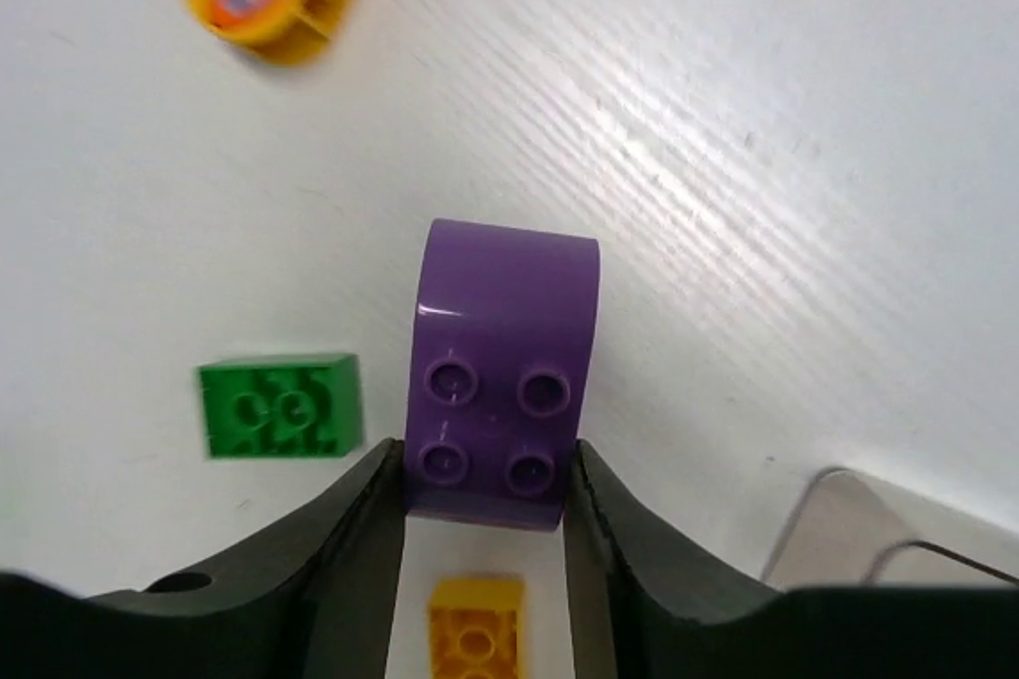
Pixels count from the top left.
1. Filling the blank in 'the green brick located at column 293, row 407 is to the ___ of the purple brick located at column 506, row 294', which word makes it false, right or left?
right
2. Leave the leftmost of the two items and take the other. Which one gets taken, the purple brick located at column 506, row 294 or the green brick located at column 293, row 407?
the purple brick
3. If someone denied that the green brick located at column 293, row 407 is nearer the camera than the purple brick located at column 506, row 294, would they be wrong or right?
right
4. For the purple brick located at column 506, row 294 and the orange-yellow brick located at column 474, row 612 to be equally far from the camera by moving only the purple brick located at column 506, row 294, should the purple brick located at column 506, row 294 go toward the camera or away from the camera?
away from the camera
